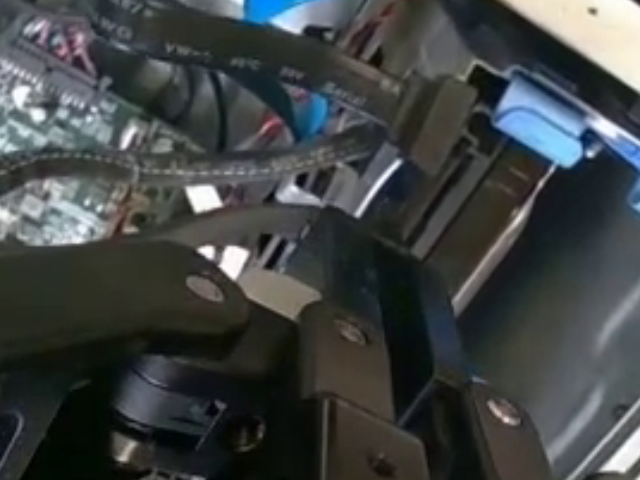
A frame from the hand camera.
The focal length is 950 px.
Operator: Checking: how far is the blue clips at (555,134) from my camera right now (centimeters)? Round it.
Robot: It's about 17 cm away.
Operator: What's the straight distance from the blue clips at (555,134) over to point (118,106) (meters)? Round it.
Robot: The distance is about 0.18 m.
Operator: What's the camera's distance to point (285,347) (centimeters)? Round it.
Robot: Looks like 12 cm.
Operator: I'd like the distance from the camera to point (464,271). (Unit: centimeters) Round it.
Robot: It's about 19 cm away.
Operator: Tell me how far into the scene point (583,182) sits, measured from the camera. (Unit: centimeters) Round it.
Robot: 26 cm, roughly.
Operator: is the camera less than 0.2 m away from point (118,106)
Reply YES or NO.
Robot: NO
